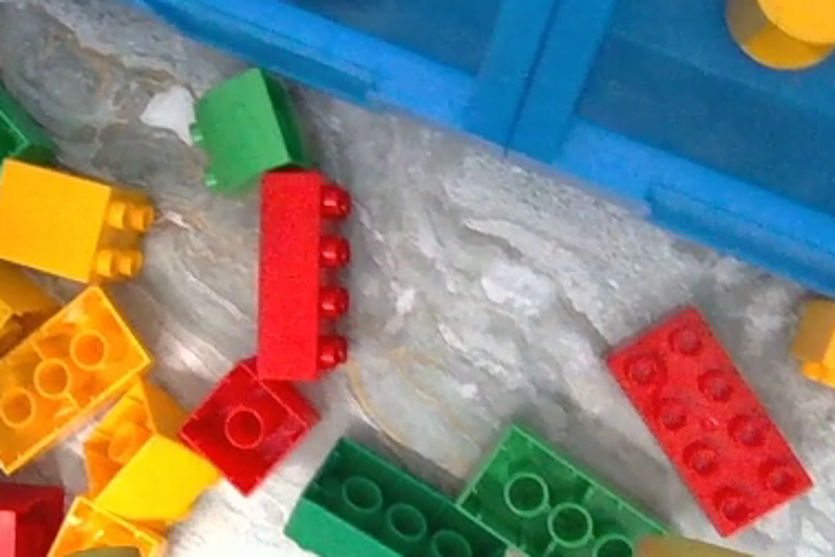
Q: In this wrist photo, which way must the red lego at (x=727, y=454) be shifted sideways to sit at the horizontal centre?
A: left
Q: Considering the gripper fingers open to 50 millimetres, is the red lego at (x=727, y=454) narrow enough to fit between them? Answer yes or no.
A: yes
